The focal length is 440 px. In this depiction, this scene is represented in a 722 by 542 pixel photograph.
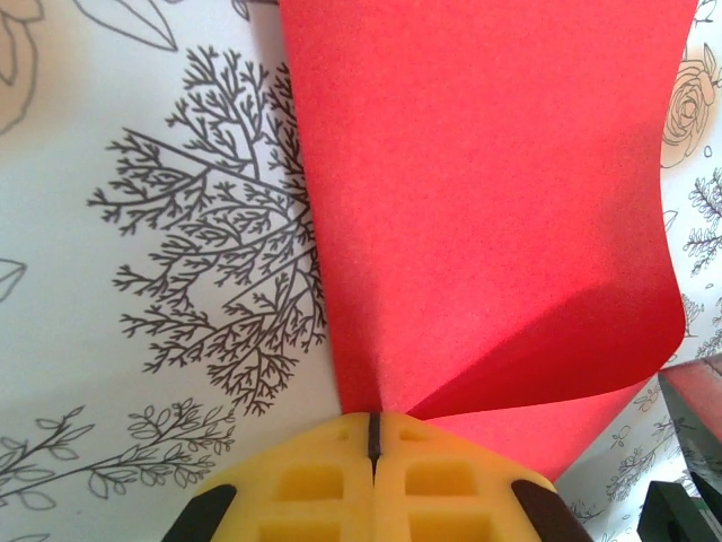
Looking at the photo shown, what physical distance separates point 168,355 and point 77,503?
0.028m

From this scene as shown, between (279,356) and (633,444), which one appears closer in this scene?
(279,356)

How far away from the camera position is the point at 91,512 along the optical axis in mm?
71

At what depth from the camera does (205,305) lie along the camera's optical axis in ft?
0.227

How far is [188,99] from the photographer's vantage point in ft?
0.194

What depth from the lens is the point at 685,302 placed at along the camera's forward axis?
0.474 feet

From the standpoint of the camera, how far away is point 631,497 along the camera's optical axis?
0.569 feet

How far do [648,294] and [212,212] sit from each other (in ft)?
0.414

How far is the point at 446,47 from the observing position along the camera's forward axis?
7.5 cm

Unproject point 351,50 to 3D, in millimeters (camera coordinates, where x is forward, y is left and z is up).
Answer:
(67, 2, 34)

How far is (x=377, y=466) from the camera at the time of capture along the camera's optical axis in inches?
2.67

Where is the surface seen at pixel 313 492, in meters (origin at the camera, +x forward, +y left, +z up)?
(0.072, 0.009, -0.037)

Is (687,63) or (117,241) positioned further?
(687,63)

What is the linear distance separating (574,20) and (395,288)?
2.52 inches

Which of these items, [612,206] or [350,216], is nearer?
[350,216]

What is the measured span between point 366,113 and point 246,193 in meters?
0.024

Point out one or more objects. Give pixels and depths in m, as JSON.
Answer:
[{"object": "sheet", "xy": [485, 192], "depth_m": 0.090}]

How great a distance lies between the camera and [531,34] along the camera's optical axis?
8.3 centimetres
